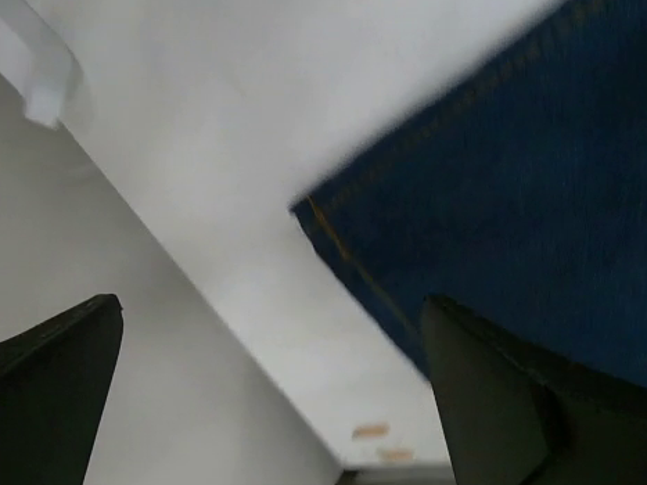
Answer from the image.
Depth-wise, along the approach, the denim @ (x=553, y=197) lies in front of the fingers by 1.4 inches.
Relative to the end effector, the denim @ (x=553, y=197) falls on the right.
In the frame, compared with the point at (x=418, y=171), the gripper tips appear lower.
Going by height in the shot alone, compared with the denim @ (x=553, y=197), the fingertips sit lower.
